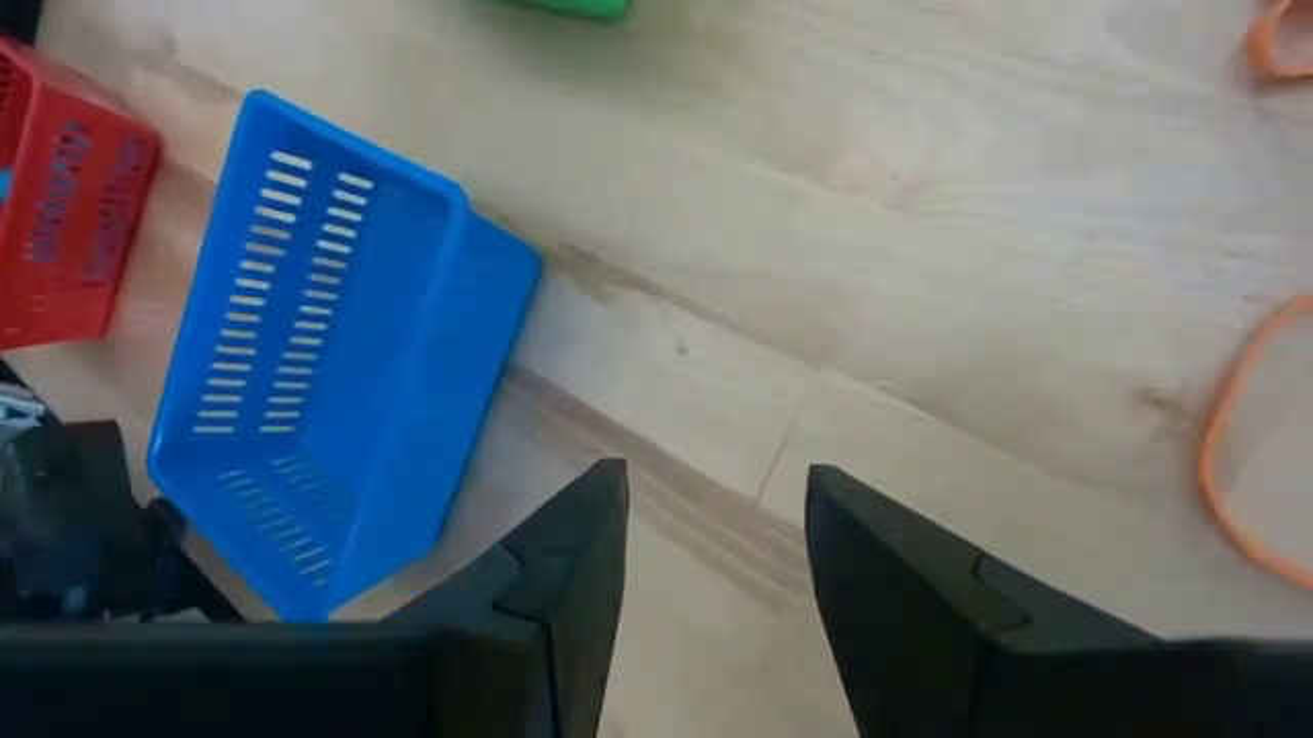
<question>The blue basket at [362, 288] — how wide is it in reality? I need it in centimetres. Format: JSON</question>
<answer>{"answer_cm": 11.5}</answer>
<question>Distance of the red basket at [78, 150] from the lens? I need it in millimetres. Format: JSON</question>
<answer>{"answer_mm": 318}</answer>
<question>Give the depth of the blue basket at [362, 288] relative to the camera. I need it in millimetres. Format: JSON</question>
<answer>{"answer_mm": 275}</answer>
